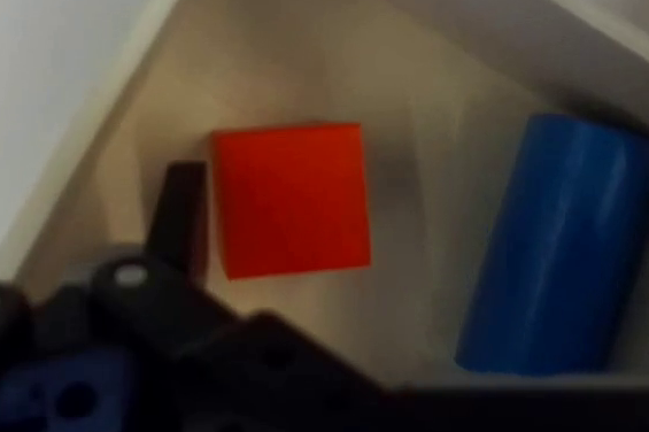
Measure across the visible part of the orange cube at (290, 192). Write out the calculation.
True span ≈ 3.0 cm
Endpoints: (284, 127), (298, 273)
Span in the image = √((298 − 284)² + (273 − 127)²) = 147 px
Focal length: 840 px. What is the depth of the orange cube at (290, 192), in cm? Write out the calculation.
Depth = focal length × true span / span in the image = 840 × 3.0 / 147 = 17.1 cm
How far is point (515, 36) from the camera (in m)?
0.18
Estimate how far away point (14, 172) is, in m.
0.19
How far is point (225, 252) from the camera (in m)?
0.17
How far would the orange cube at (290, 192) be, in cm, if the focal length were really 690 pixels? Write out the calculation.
Depth = focal length × true span / span in the image = 690 × 3.0 / 147 = 14.1 cm
